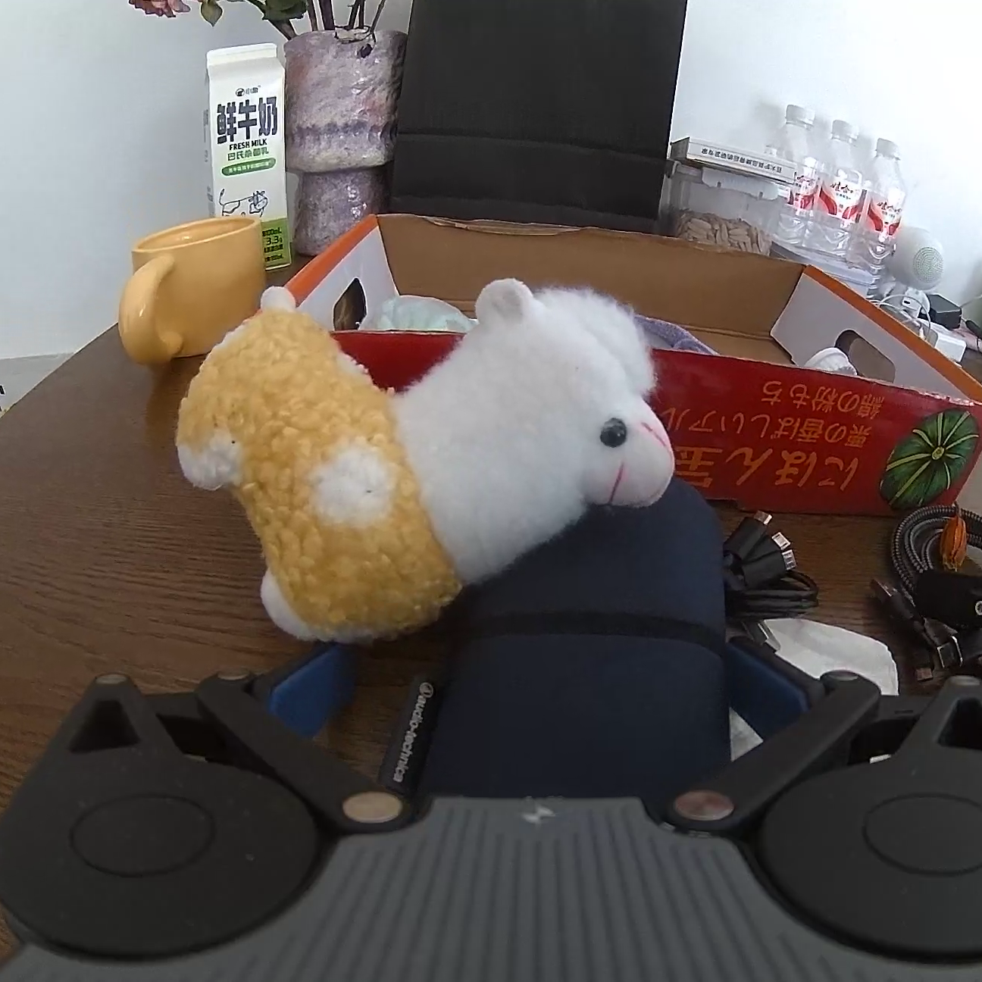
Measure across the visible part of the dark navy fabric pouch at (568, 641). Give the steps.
Real span ≈ 6.7 cm
Edges: (454, 643), (725, 639)
Apparent span = √((725 − 454)² + (643 − 639)²) = 271 px
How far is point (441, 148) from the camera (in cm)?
45.0
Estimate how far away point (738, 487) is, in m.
0.22
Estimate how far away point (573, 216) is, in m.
0.49
